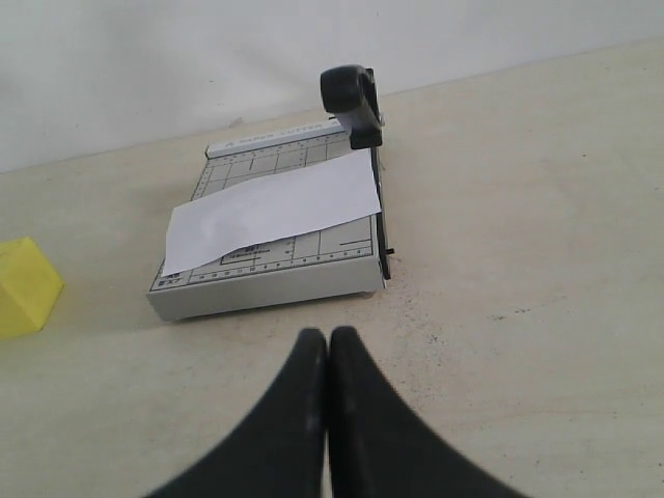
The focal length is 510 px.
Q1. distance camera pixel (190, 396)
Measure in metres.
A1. ~0.348 metres

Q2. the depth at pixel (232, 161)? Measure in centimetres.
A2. ~53.1 centimetres

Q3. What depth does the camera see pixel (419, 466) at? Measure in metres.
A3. ~0.066 metres

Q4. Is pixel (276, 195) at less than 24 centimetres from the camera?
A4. no

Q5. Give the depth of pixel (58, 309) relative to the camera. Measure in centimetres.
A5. ~46.6 centimetres

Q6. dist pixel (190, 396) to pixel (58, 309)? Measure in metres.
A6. ~0.196 metres

